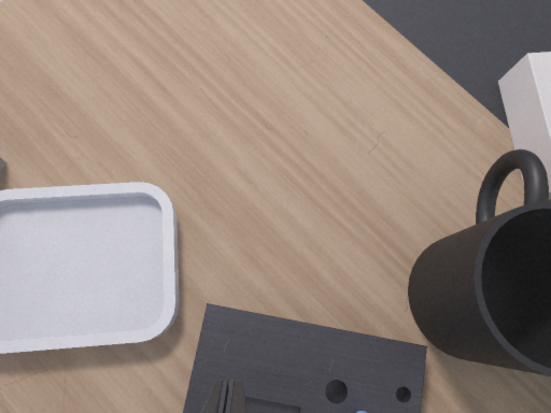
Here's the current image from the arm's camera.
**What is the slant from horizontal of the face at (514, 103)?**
around 90 deg

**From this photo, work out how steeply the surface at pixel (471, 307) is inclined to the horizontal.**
around 90 deg

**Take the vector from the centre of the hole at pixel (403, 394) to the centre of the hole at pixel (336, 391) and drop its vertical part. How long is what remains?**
around 0.04 m

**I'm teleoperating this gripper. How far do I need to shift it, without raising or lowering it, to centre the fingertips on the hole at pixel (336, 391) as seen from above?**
around 0.05 m

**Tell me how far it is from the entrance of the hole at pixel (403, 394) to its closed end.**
around 0.01 m

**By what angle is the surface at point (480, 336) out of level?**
around 90 deg

